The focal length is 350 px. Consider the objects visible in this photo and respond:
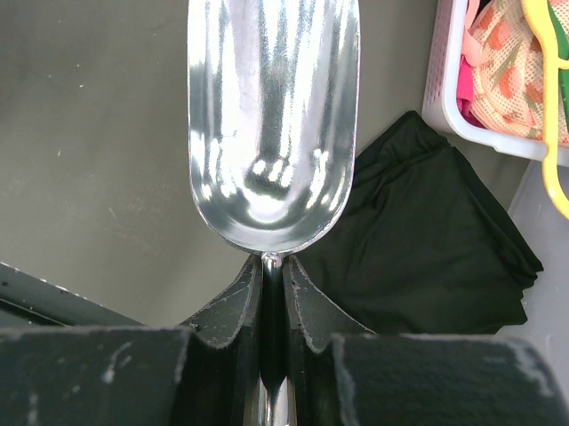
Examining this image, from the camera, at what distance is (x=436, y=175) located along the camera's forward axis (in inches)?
14.53

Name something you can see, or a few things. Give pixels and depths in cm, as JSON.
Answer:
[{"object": "shiny metal scoop", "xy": [271, 115], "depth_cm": 13.1}, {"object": "black cloth", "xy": [419, 240], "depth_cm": 37.6}]

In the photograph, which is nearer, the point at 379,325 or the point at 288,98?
the point at 288,98

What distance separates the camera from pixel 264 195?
134 millimetres

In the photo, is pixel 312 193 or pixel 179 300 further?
pixel 179 300

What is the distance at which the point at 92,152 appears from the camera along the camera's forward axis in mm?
354

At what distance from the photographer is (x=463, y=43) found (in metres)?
0.33

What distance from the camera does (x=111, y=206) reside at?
14.12 inches

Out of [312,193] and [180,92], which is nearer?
[312,193]

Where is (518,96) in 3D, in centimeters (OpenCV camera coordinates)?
(23.3, -11.9, 34.2)

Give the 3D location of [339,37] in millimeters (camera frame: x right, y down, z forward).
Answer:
(20, -66, 128)

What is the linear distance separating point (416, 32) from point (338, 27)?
1.171 feet

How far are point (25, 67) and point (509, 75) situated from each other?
0.48m

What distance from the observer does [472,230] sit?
1.263 ft

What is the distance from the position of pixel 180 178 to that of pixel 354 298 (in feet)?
0.74

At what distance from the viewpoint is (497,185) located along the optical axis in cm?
44.3

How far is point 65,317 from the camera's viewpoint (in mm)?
357

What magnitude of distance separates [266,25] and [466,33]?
28.4cm
